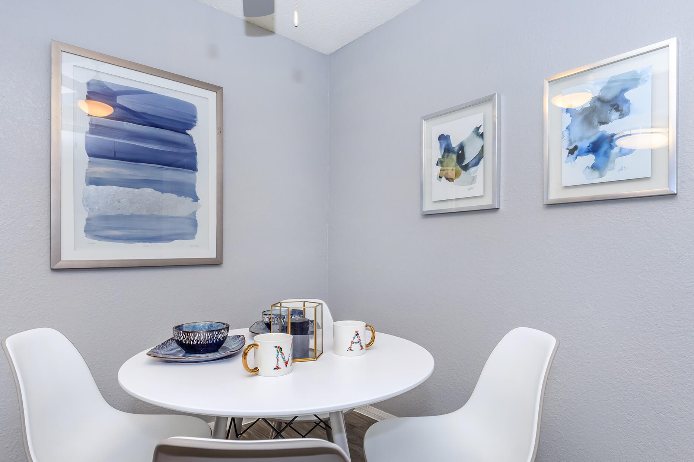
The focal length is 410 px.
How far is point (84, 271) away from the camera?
192 centimetres

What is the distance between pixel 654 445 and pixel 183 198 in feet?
7.81

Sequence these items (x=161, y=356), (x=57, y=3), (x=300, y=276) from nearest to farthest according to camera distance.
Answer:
1. (x=161, y=356)
2. (x=57, y=3)
3. (x=300, y=276)

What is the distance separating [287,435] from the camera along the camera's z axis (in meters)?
2.13

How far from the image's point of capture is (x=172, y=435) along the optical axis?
134 cm

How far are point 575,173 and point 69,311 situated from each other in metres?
2.35

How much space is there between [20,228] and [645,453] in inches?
107

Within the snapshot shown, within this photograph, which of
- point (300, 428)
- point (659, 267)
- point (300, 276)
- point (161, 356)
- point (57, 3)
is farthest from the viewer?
point (300, 276)

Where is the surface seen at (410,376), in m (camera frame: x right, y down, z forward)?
(0.17, 0.39, 1.08)

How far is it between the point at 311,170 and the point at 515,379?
78.7 inches

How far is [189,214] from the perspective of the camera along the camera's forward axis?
226cm

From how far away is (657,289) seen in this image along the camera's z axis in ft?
5.01

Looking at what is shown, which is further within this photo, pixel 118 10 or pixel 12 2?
pixel 118 10

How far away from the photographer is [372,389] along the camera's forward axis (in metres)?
0.98

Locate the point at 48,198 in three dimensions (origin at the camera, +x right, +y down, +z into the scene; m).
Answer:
(-1.38, -0.15, 1.83)

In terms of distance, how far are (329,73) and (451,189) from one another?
1.42m

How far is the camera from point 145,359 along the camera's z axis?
1.25 meters

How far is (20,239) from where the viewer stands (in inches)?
68.7

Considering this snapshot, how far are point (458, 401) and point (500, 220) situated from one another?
966 millimetres

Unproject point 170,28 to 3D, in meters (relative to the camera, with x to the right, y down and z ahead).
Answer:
(-0.98, -1.11, 2.26)

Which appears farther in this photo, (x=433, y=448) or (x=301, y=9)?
(x=301, y=9)

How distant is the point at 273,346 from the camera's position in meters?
1.08
